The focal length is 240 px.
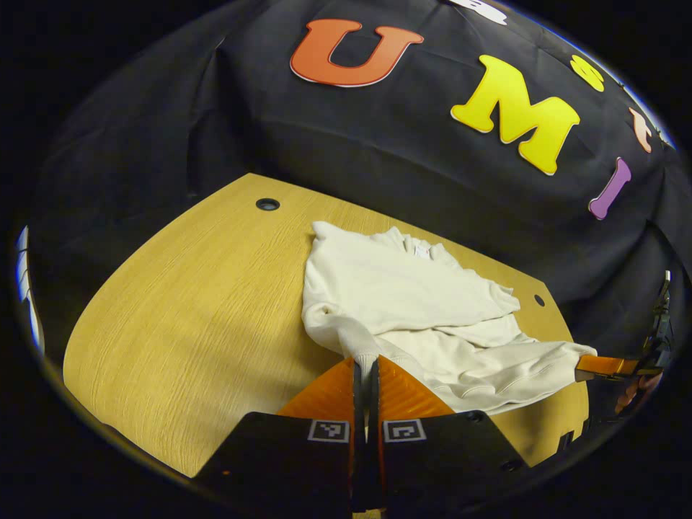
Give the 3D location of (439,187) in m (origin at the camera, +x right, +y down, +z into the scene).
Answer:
(0.229, -0.206, 0.516)

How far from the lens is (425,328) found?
292 mm

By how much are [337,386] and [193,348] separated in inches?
7.95

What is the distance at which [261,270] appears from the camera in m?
0.32

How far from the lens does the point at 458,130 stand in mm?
410

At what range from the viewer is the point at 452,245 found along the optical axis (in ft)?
1.89

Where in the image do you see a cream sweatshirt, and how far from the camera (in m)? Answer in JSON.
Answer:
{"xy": [407, 296], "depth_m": 0.334}

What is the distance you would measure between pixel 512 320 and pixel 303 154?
63.6 cm

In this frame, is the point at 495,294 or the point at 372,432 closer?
the point at 372,432

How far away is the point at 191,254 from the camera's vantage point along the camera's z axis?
29.9cm

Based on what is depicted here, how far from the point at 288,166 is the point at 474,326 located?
584 millimetres

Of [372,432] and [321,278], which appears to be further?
[321,278]

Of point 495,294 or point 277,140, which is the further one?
point 277,140

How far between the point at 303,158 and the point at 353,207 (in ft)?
0.64

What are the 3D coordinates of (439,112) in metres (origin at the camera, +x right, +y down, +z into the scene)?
(0.200, -0.386, 0.391)

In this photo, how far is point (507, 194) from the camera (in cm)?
47.9

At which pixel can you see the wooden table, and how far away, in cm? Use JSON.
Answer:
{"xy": [197, 317], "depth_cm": 23.2}

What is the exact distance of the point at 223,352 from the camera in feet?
0.69

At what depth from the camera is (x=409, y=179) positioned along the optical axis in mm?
519
